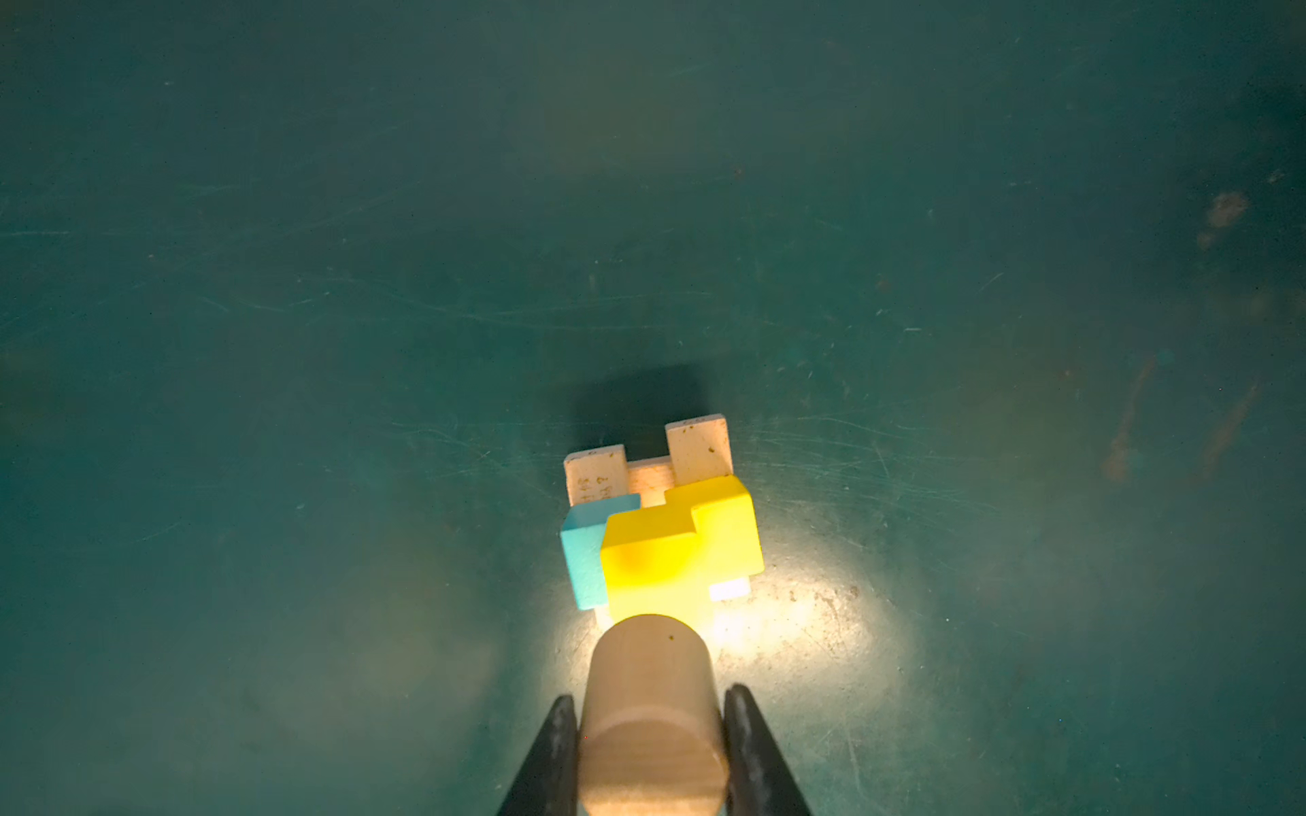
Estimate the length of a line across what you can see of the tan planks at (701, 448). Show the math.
True size ~ 2.6 cm
Endpoints: (669, 455), (729, 443)
Apparent size = sqrt((729 - 669)**2 + (455 - 443)**2) = 61 px
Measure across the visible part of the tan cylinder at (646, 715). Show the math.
True size ~ 2.6 cm
Endpoints: (582, 715), (720, 715)
Apparent size = 720 - 582 = 138 px
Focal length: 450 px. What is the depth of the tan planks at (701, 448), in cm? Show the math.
Depth = focal length * true size / apparent size = 450 * 2.6 / 61 = 19.2 cm
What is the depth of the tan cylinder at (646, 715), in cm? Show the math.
Depth = focal length * true size / apparent size = 450 * 2.6 / 138 = 8.5 cm
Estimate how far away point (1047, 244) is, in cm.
20.1
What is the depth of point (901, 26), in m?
0.186
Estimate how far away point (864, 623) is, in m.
0.236
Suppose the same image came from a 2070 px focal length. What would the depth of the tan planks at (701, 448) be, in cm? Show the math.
Depth = focal length * true size / apparent size = 2070 * 2.6 / 61 = 88.2 cm
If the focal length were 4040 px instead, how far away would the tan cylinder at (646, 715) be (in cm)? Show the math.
Depth = focal length * true size / apparent size = 4040 * 2.6 / 138 = 76.1 cm
